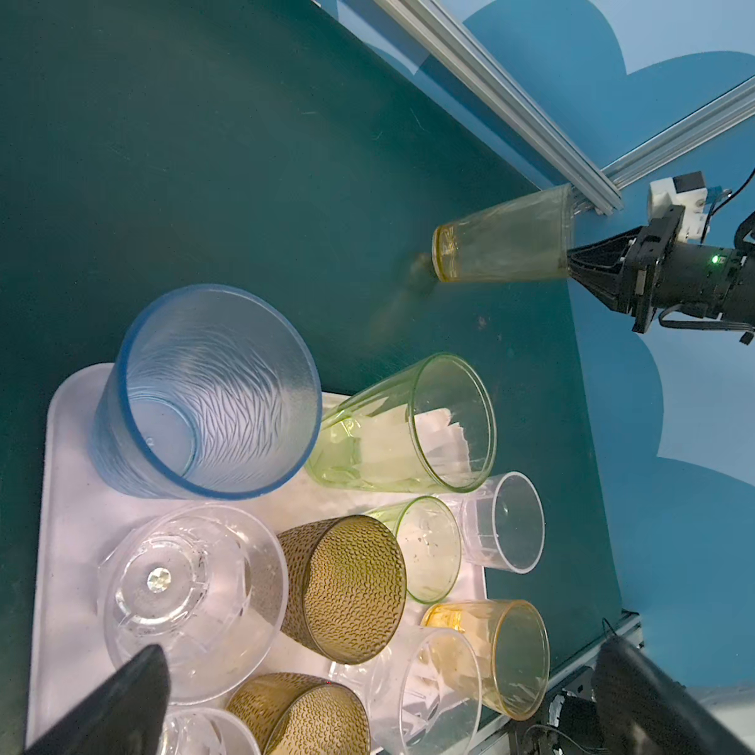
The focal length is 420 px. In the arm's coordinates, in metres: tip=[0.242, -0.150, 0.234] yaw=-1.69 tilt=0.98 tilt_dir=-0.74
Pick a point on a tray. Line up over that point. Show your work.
Tray: pixel (90, 514)
Spot straight below the gripper: (135, 592)
Gap right in the picture ≈ -0.028 m
Gap up in the picture ≈ 0.041 m
Picture right, in the arm's axes = (cos(yaw), sin(yaw)) = (cos(-1.69), sin(-1.69)) = (-0.119, -0.993)
Picture up, in the arm's axes = (-sin(yaw), cos(yaw)) = (0.993, -0.119)
Move = gap right × picture right + gap up × picture up = -0.028 × (-0.119, -0.993) + 0.041 × (0.993, -0.119) = (0.044, 0.023) m
New position = tip + move = (0.242, -0.150) + (0.044, 0.023) = (0.286, -0.127) m
Length of the move = √(0.044² + 0.023²) = 0.050 m
Lined up before the move (within 0.02 m)? 0.050 ≥ 0.02, so no
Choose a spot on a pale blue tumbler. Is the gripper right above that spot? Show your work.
Pale blue tumbler: pixel (236, 426)
Spot straight below the gripper: (135, 592)
Gap right in the picture ≈ 0.028 m
Gap up in the picture ≈ 0.086 m
Picture right, in the arm's axes = (cos(yaw), sin(yaw)) = (cos(-1.69), sin(-1.69)) = (-0.119, -0.993)
Picture up, in the arm's axes = (-sin(yaw), cos(yaw)) = (0.993, -0.119)
Move = gap right × picture right + gap up × picture up = 0.028 × (-0.119, -0.993) + 0.086 × (0.993, -0.119) = (0.082, -0.038) m
New position = tip + move = (0.242, -0.150) + (0.082, -0.038) = (0.324, -0.188) m
Length of the move = √(0.082² + (-0.038)²) = 0.090 m
Lined up (within 0.02 m)? 0.090 ≥ 0.02, so no
